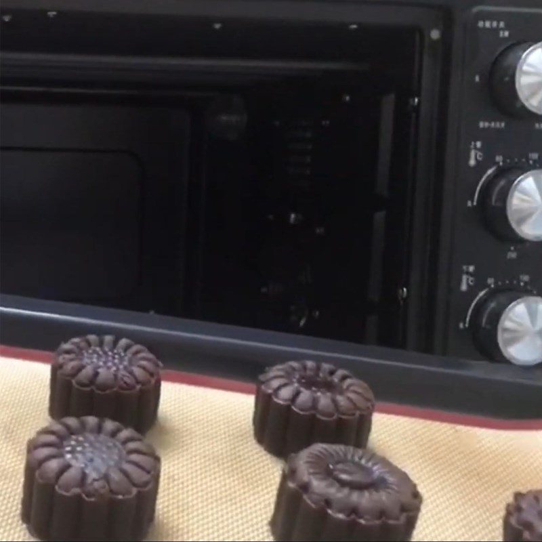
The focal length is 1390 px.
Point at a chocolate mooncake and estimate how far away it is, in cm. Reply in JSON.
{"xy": [311, 407], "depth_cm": 55.5}
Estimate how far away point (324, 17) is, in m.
0.739
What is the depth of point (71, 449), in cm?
50.1
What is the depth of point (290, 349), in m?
0.635
